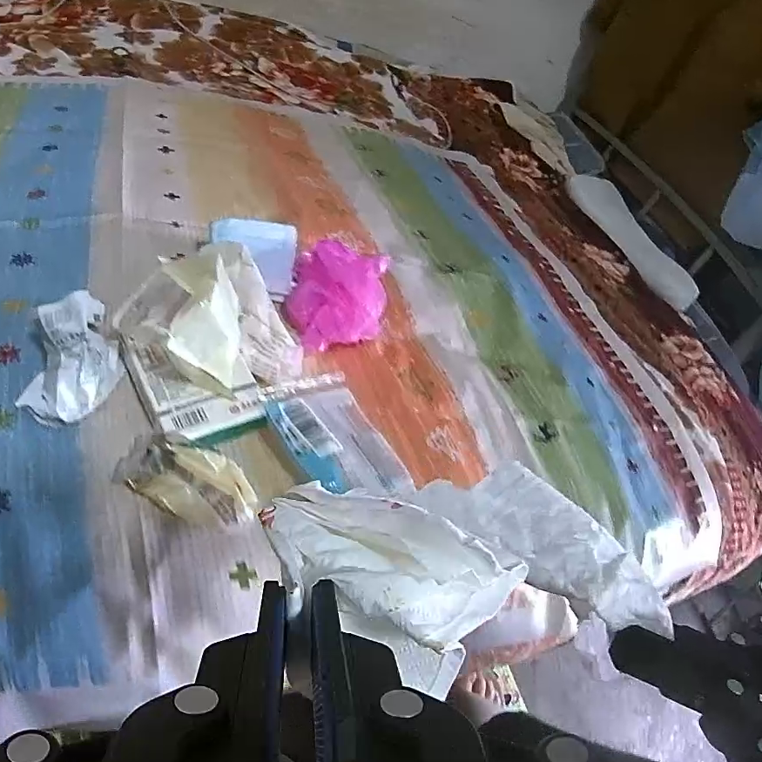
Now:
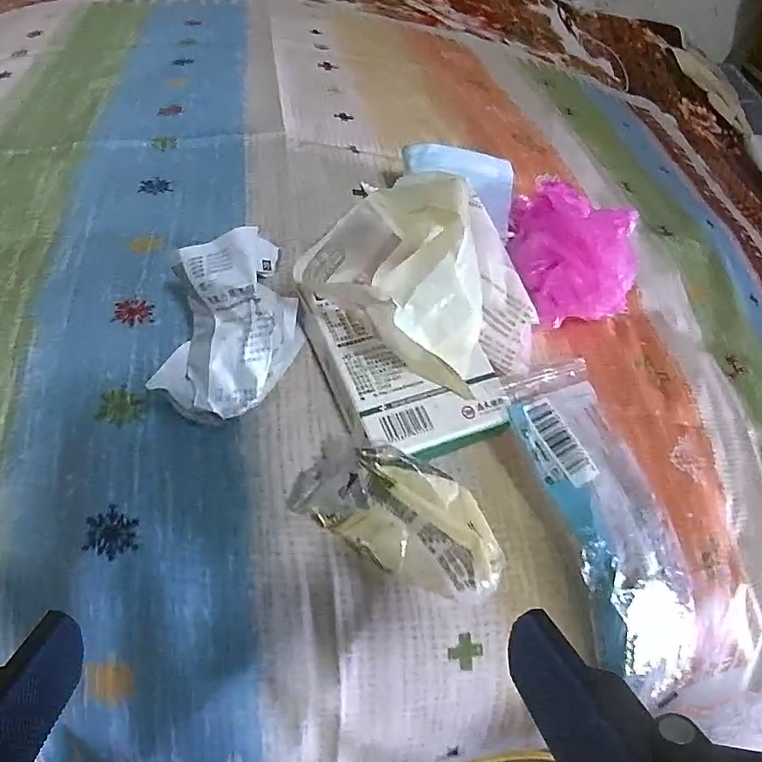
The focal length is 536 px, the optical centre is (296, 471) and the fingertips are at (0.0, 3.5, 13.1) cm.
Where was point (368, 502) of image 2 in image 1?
[161, 469]
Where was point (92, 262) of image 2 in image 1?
out of view
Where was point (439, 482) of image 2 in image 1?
[211, 455]
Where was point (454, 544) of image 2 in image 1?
[222, 494]
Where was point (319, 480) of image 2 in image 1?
[130, 458]
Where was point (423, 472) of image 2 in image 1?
[200, 449]
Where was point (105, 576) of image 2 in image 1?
out of view
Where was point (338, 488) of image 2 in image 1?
[139, 460]
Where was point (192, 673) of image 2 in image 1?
[49, 594]
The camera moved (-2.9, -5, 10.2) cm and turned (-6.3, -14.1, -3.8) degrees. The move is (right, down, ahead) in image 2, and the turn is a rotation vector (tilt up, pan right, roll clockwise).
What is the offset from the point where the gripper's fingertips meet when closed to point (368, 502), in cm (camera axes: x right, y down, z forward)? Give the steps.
In image 1: (161, 469)
Lens distortion: small
Corrected for the turn = (161, 469) rotated by (6.3, 14.1, 3.8) degrees = (298, 406)
Disparity in y = 406 - 502 = -96 px
Pixels from centre = 406 - 471 = -65 px
Depth = (focal length * move down - pixels from centre * move ahead) / disparity = (536 * (-5) - (-65) * 10.2) / (-96) = (-2680 - (-663)) / (-96) = -2017 / (-96) = 21.0 cm
Right of the camera = (x - centre x) * depth / focal length = (368 - 296) * 21.0 / 536 = 2.8 cm
Down from the camera = (y - centre y) * depth / focal length = (502 - 471) * 21.0 / 536 = 1.2 cm
Offset = (right, down, depth) - fingertips = (2.8, 1.2, 21.0) - (0.0, 3.5, 13.1) = (2.8, -2.3, 7.9) cm
Between the fingers? no
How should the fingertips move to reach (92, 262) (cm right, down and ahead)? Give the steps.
In image 1: out of view, so can't triangulate
Depth: about 27.5 cm
Right of the camera: about -11.7 cm
Down from the camera: about -12.0 cm
Offset = (right, down, depth) - fingertips = (-11.7, -12.0, 27.5) - (0.0, 3.5, 13.1) = (-11.7, -15.5, 14.4) cm
Between the fingers? no
